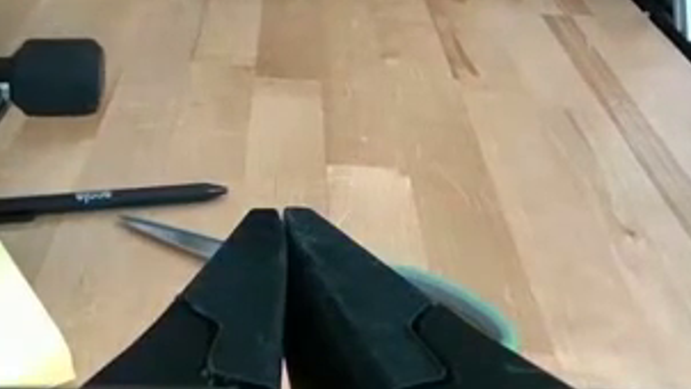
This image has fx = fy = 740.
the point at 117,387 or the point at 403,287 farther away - the point at 403,287
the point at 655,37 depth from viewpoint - 63.8 centimetres
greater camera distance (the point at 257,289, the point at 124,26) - the point at 124,26
